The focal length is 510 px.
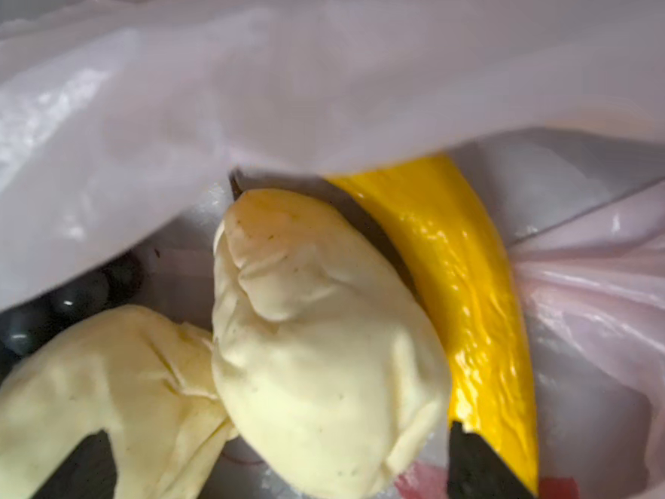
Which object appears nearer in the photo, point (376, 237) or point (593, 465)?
point (376, 237)

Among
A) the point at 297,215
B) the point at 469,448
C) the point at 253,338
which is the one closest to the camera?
the point at 469,448

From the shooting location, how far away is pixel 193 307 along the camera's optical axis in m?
0.196

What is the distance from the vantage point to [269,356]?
0.129 metres

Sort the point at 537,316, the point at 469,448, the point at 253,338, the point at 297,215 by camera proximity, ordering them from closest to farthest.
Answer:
the point at 469,448 → the point at 253,338 → the point at 297,215 → the point at 537,316

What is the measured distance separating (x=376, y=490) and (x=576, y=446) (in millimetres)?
80

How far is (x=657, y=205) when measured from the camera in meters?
0.170

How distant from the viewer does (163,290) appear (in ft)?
0.643

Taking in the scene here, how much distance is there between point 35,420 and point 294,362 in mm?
77

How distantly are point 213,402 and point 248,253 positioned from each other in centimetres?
5.2

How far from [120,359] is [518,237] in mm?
131

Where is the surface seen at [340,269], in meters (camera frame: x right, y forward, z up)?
(0.002, 0.137, -0.004)

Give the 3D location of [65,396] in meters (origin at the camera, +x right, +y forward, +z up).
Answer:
(-0.075, 0.142, -0.038)

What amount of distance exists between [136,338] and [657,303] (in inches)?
6.38

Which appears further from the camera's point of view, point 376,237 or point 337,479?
point 376,237

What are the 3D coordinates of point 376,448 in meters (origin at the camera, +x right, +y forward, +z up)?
(0.010, 0.136, -0.045)

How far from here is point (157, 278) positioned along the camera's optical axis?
0.195 metres

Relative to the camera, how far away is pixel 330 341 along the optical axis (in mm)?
128

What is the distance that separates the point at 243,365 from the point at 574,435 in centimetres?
12.0

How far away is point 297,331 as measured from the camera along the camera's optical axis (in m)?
0.129

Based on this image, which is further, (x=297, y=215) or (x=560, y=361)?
(x=560, y=361)

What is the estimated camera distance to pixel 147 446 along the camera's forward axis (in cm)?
14.9

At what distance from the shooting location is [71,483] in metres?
0.079
